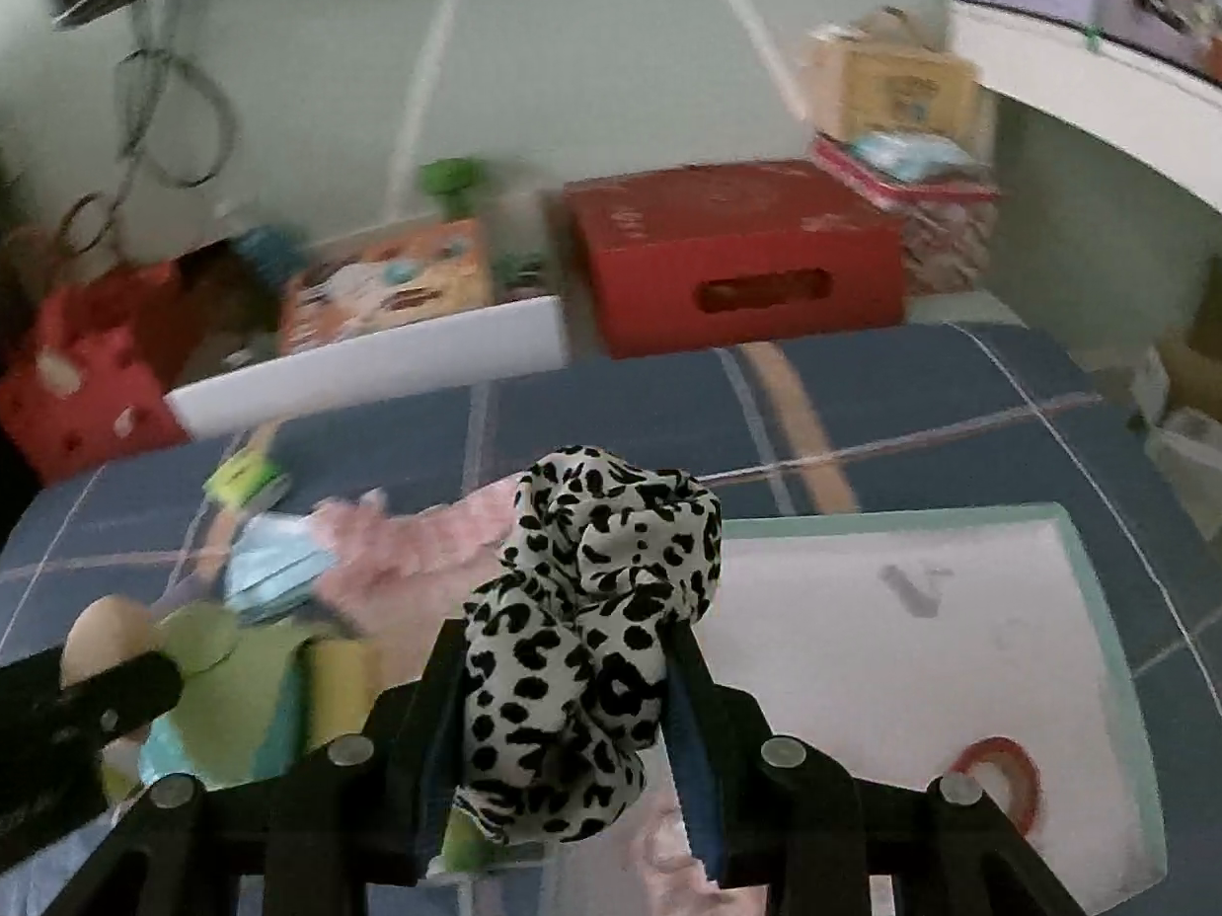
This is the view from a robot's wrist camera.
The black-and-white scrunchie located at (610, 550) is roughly 3.7 centimetres across.
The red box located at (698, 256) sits 54.0 centimetres from the camera.
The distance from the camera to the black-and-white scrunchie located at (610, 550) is 12.6 centimetres.
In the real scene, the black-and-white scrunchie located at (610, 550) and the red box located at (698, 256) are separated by 48.7 centimetres, point to point.
